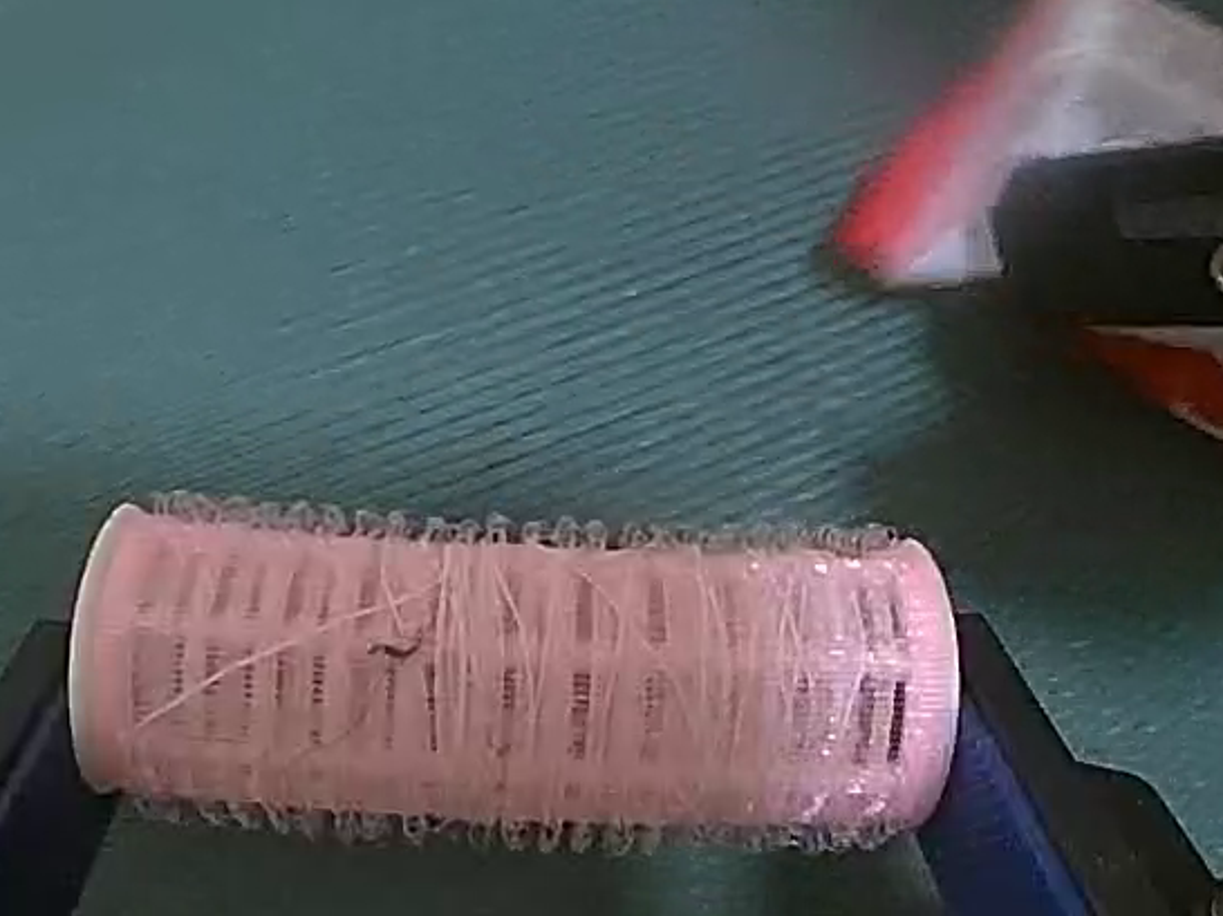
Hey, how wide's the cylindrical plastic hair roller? roughly 2.4 centimetres
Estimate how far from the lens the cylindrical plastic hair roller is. roughly 9.9 centimetres
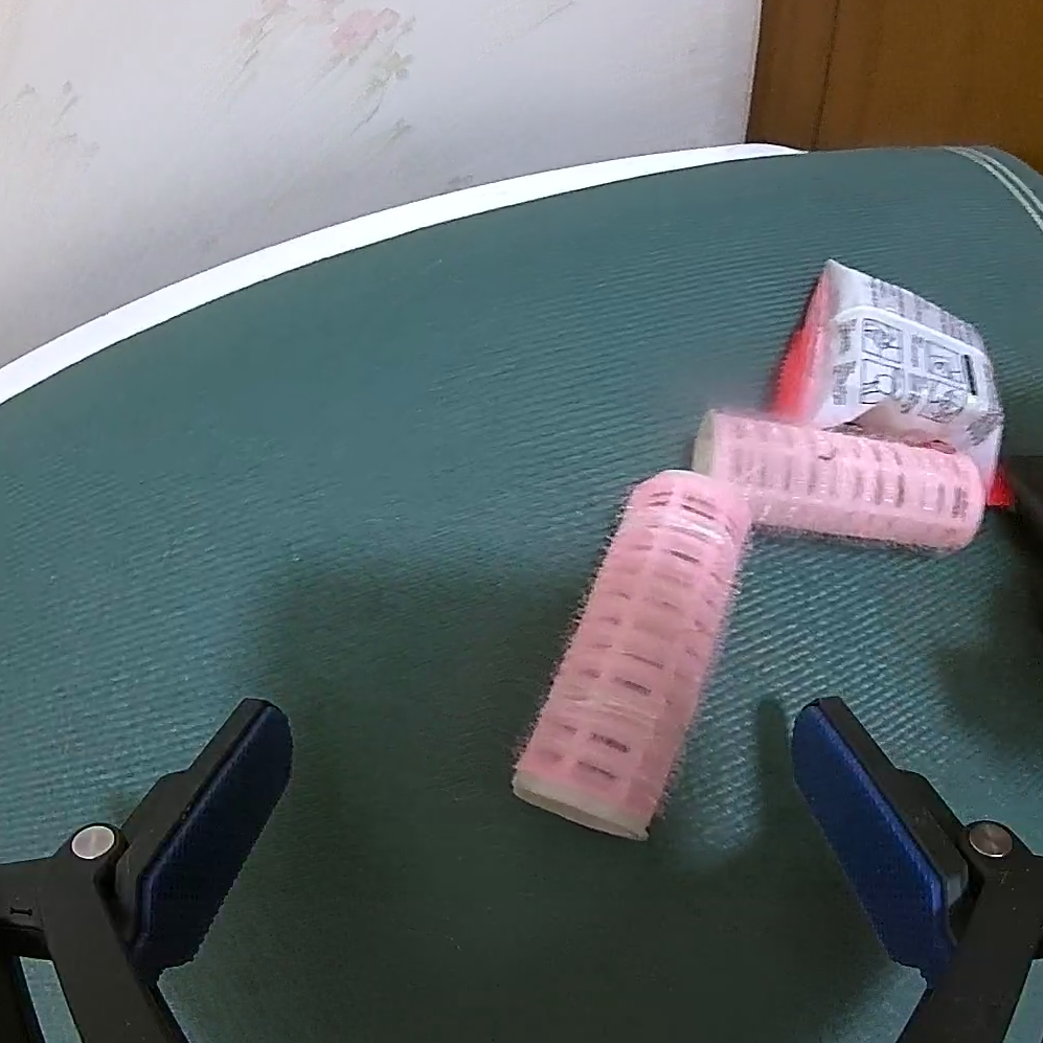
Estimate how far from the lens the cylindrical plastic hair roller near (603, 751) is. roughly 10.6 centimetres
